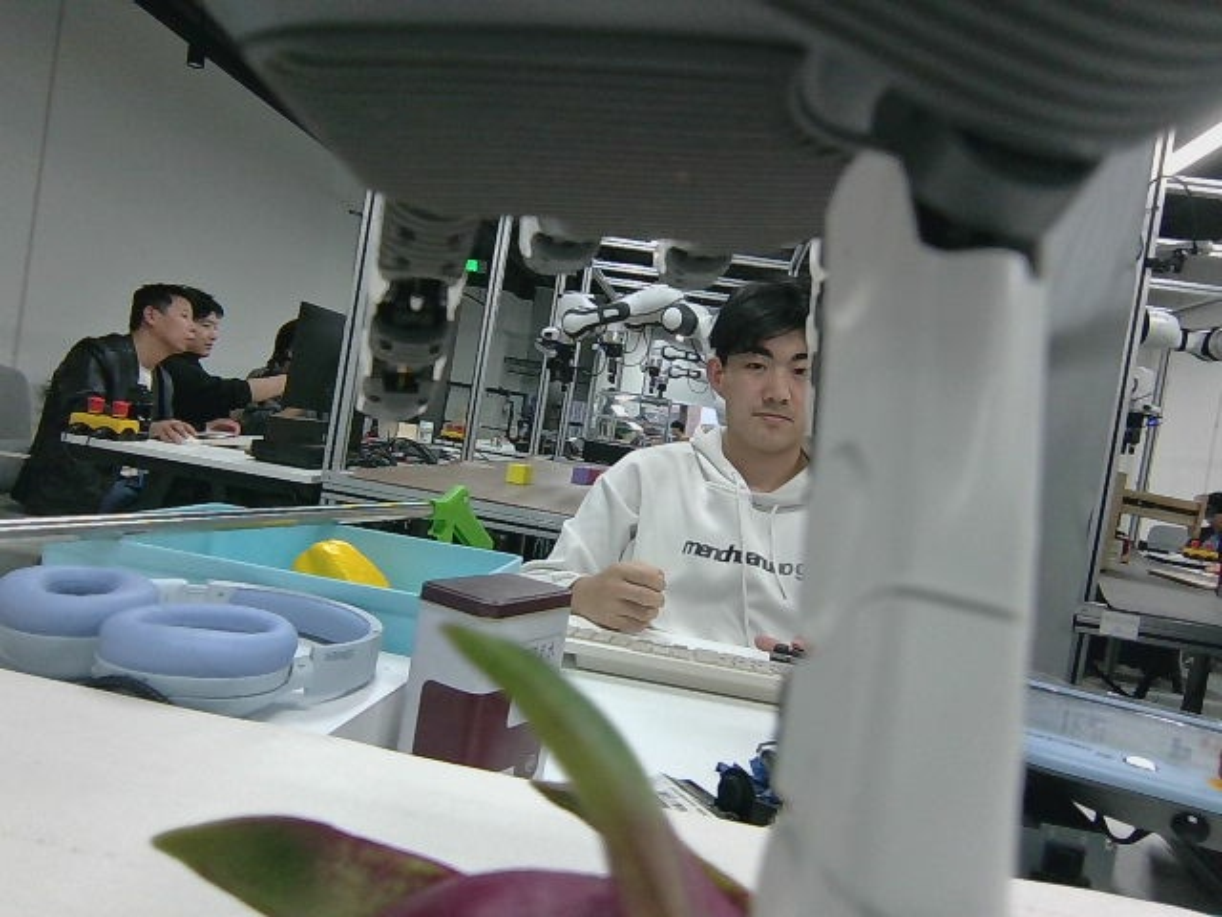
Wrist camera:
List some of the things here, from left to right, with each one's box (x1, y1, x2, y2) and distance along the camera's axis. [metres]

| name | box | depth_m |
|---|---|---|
| blue headphones | [0, 565, 382, 716] | 0.427 |
| light blue plastic bin | [42, 523, 521, 655] | 0.790 |
| green purple plant | [153, 627, 748, 917] | 0.152 |
| yellow object | [292, 539, 390, 588] | 0.779 |
| green plastic clamp | [430, 485, 495, 548] | 1.050 |
| white keyboard | [565, 623, 800, 703] | 0.842 |

